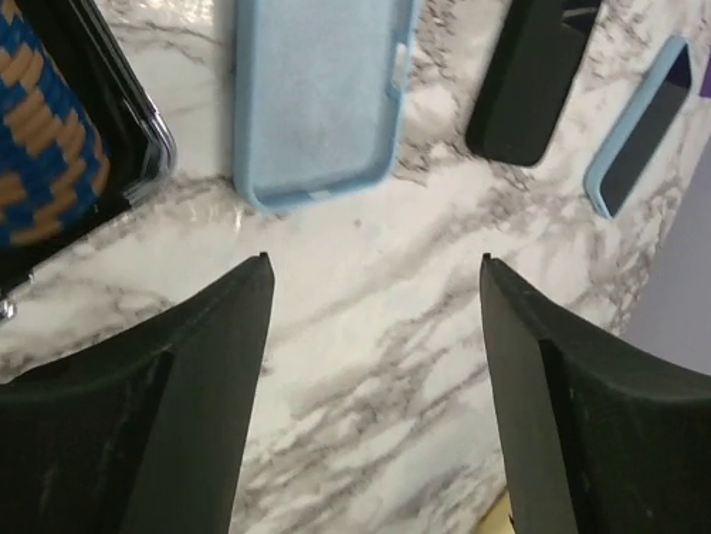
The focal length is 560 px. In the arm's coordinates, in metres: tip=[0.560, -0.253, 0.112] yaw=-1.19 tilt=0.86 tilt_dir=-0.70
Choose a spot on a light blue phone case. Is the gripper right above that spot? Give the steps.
Light blue phone case: at (674, 44)
Going straight down, the gripper lands at: (212, 170)
Offset right in the image ≈ 0.391 m
Offset up in the image ≈ -0.018 m (measured parallel to the ground, though from here the point appears above the landing spot)
Image right, in the arm's axes = (cos(yaw), sin(yaw)) = (cos(-1.19), sin(-1.19)) = (0.372, -0.928)
Image up, in the arm's axes = (-sin(yaw), cos(yaw)) = (0.928, 0.372)
Move = offset right × image right + offset up × image up = 0.391 × (0.372, -0.928) + (-0.018) × (0.928, 0.372) = (0.129, -0.370) m
Target = tip + move = (0.560, -0.253) + (0.129, -0.370) = (0.689, -0.623) m
Length of the move = √(0.129² + (-0.370)²) = 0.392 m
Lined up (within 0.02 m)? 0.392 ≥ 0.02, so no
